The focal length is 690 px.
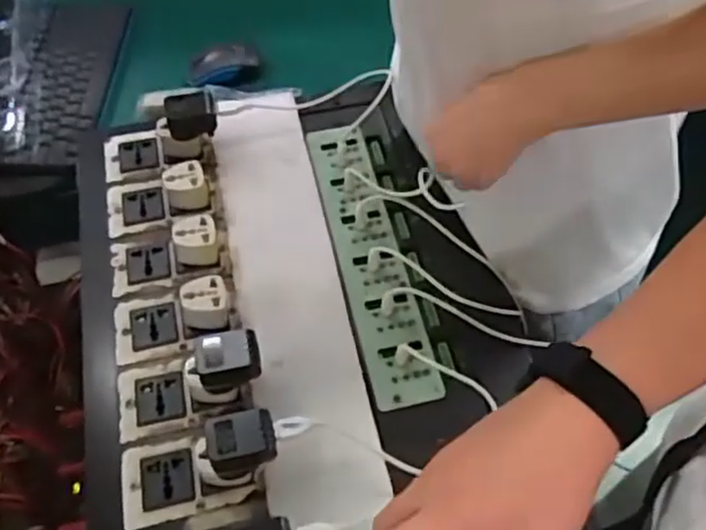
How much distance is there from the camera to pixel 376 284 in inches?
25.62

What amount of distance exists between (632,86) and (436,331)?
0.29m

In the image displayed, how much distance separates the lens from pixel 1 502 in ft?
1.93

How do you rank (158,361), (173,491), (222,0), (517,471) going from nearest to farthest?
(517,471), (173,491), (158,361), (222,0)

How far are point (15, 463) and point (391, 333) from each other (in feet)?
1.14

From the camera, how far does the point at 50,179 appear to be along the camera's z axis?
0.81m

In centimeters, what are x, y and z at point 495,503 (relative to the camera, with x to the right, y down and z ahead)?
(7.0, 11.7, 33.5)

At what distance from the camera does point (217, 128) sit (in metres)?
0.72

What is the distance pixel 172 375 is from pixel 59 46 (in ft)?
1.74

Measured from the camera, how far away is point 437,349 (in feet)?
2.03

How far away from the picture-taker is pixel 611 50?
0.40m

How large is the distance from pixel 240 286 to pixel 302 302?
0.194 feet

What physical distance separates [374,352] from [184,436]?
17.5 centimetres

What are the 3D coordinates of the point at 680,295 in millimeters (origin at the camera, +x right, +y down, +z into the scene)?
(176, 16, 364)

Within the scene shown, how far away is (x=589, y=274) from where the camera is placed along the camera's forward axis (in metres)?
0.63

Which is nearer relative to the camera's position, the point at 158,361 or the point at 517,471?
the point at 517,471

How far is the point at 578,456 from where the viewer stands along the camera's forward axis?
1.097ft

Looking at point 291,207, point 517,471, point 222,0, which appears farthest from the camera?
point 222,0

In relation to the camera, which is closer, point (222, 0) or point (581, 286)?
point (581, 286)

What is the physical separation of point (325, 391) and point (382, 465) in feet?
0.26

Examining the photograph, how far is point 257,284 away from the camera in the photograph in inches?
24.59

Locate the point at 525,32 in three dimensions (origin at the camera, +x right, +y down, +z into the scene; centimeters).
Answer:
(11.4, -15.3, 45.1)

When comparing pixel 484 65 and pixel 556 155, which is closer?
pixel 484 65
